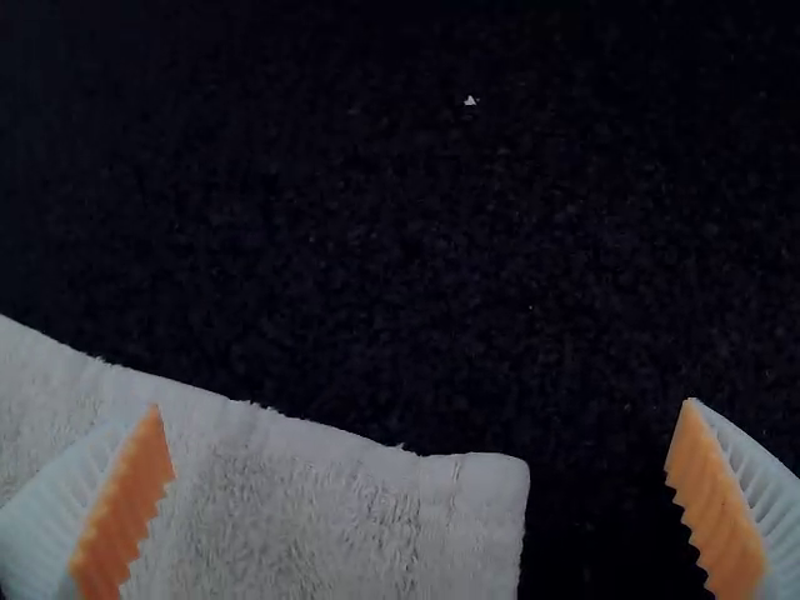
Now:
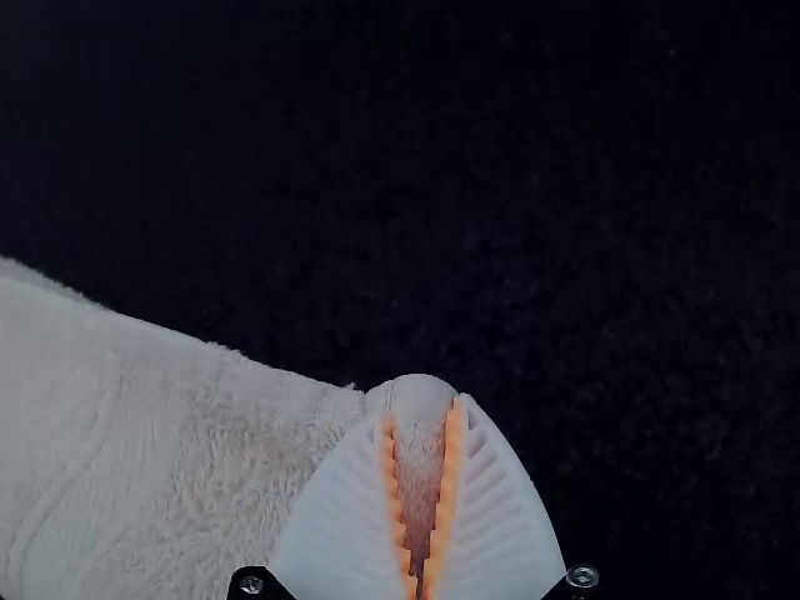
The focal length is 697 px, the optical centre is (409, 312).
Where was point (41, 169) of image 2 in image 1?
out of view
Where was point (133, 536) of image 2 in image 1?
out of view
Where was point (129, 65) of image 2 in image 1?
out of view
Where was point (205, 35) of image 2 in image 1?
out of view
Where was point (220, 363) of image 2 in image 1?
moved
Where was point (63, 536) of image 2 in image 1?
out of view
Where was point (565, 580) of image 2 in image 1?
on the gripper
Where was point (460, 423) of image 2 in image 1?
moved
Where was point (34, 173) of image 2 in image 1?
out of view
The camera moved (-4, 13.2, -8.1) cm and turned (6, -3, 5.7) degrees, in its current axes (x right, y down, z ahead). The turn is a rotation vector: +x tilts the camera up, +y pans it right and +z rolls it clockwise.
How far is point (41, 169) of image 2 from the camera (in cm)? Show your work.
In image 1: out of view, so can't triangulate
Depth ≈ 23.0 cm
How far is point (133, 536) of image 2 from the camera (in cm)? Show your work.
In image 1: out of view, so can't triangulate
Depth ≈ 11.2 cm
